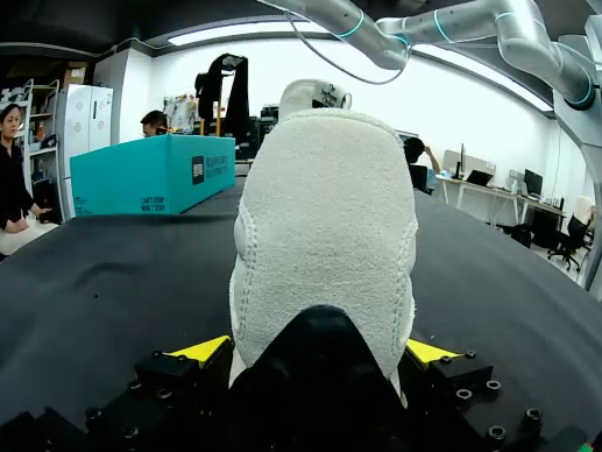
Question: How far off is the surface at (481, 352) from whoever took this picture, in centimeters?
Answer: Depth: 11.6 centimeters.

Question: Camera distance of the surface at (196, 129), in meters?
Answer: Roughly 2.632 meters from the viewpoint.

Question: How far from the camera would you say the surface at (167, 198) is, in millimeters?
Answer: 363 millimeters.

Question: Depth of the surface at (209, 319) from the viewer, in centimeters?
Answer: 15.4 centimeters, roughly.

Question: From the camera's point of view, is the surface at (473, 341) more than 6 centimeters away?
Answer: yes

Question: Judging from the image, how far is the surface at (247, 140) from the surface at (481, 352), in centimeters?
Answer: Roughly 272.6 centimeters.

